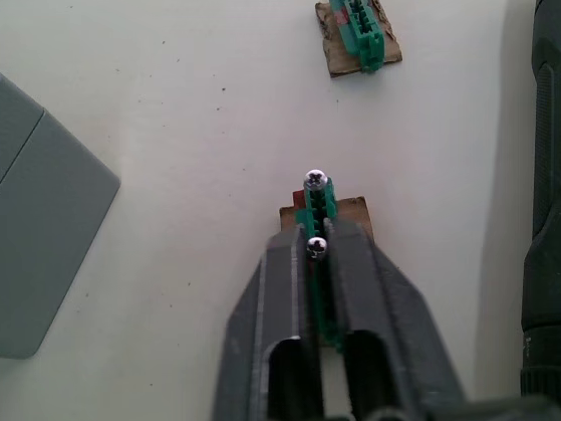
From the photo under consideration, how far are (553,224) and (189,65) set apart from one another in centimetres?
13.7

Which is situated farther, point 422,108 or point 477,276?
point 422,108

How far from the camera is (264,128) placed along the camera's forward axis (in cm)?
14.0

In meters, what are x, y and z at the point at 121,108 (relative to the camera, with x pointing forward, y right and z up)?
(0.154, -0.062, 0.040)

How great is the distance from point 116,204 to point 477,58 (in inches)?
5.42

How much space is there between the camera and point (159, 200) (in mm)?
134

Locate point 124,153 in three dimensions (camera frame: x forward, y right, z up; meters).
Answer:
(0.145, -0.057, 0.021)

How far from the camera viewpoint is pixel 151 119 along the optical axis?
15.0 cm

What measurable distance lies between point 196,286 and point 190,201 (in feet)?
0.097

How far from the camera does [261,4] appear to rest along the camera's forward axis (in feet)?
0.550

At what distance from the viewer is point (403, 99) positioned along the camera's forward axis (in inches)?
5.35

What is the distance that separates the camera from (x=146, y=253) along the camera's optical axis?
127 mm

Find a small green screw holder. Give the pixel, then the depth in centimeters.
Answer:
(317, 213), 10.8 centimeters

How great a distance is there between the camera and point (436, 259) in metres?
0.110

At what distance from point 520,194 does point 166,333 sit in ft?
0.371

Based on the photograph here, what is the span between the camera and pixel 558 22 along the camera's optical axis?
0.372 ft

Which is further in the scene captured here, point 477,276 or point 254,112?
point 254,112
